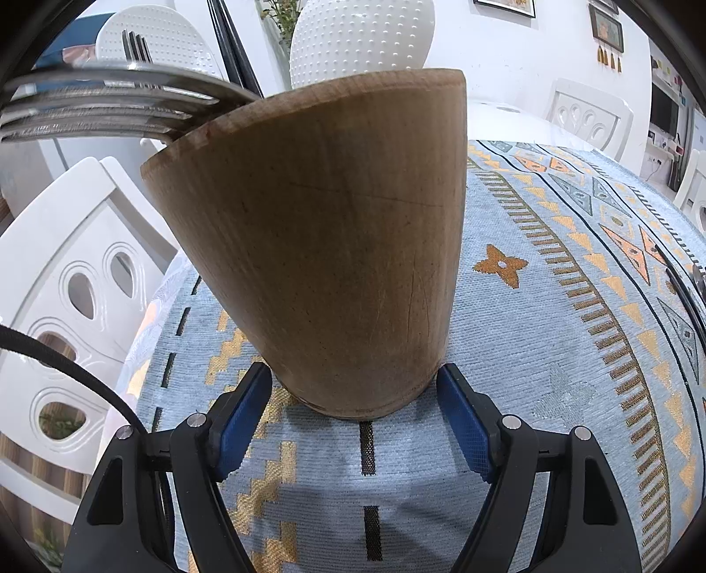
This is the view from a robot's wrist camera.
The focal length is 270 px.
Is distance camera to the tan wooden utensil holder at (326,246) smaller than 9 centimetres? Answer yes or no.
Yes.
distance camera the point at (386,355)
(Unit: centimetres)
Approximately 7.9 centimetres.
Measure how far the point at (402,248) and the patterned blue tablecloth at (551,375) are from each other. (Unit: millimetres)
Approximately 122 millimetres.
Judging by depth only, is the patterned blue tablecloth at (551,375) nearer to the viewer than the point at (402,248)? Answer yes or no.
No.
